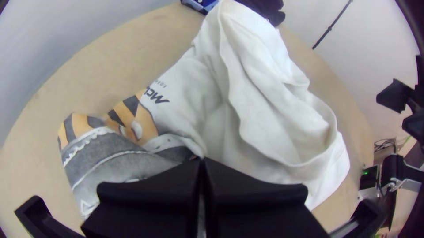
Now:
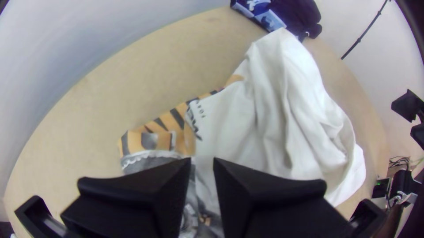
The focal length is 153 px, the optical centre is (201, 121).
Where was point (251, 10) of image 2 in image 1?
[200, 2]
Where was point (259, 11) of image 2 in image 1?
[208, 2]
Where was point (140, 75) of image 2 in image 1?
[80, 84]
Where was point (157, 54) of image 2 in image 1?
[98, 60]
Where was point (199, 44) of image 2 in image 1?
[140, 43]
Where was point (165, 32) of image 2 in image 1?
[109, 36]
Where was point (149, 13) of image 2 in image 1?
[101, 20]
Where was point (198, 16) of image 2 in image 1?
[145, 16]
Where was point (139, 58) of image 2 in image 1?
[81, 67]
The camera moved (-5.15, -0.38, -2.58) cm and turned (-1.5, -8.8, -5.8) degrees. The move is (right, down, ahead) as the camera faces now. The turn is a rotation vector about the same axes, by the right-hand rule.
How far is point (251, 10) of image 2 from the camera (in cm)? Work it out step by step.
In image 1: (200, 2)
Lens distortion: too large to triangulate
Depth: about 26.1 cm
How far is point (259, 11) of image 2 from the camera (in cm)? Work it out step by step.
In image 1: (208, 2)
Lens distortion: too large to triangulate
Depth: about 25.0 cm
